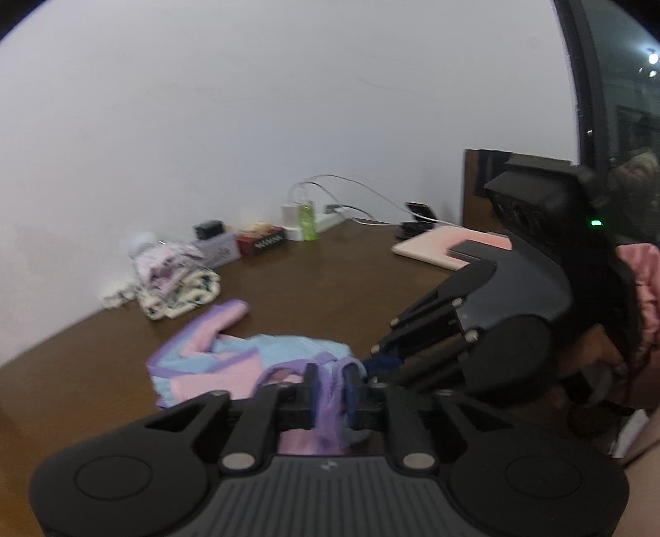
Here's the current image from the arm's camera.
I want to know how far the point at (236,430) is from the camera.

Roughly 3 in from the viewpoint.

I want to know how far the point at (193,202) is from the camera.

Roughly 26 in from the viewpoint.

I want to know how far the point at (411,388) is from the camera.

Roughly 5 in from the viewpoint.

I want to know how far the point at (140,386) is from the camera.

Roughly 13 in from the viewpoint.

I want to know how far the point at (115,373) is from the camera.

Roughly 14 in from the viewpoint.

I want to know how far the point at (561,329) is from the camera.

Roughly 4 in from the viewpoint.

